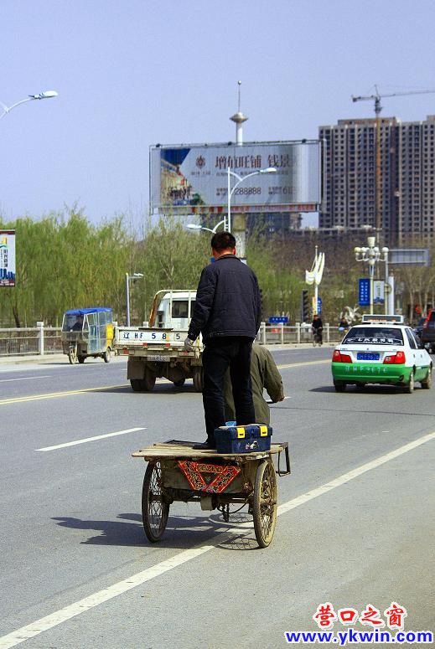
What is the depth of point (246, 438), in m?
7.422
